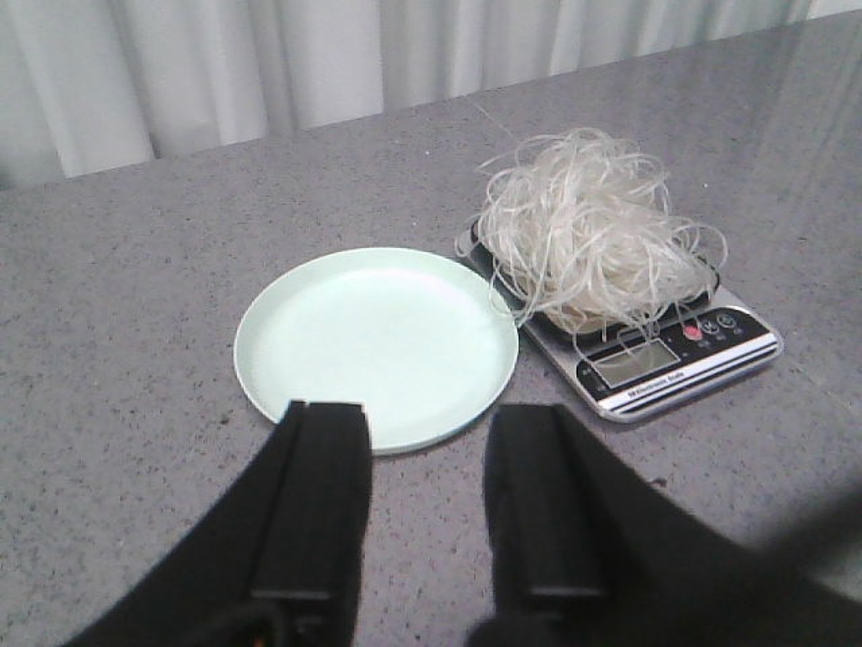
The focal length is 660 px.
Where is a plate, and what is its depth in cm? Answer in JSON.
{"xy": [402, 333], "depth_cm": 45.7}
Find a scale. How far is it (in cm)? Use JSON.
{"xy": [633, 376], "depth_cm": 40.9}
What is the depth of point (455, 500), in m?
0.365
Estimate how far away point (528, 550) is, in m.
0.080
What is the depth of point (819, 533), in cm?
11.1
